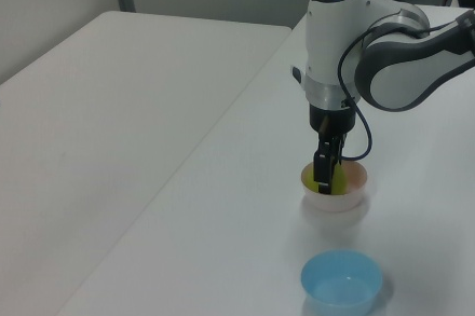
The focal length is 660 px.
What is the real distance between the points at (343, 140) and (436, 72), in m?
0.29
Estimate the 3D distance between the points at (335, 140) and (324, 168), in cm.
5.1
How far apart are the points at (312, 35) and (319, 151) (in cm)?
21.6
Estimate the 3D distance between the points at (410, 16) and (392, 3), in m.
0.03
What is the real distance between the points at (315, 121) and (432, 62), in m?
0.24
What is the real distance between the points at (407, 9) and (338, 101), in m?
0.16
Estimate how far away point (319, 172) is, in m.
1.04
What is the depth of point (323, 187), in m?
1.09
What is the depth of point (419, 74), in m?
0.83
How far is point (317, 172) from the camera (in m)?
1.04
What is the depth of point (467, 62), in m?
0.83
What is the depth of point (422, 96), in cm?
85.9
